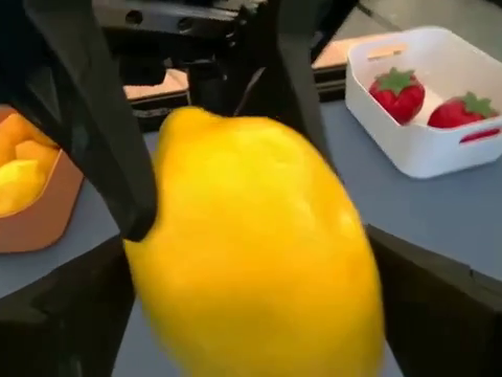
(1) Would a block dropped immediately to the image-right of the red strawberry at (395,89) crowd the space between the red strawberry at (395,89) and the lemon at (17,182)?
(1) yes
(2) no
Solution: 2
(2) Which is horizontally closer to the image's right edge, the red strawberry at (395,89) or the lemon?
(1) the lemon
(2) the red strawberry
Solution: 2
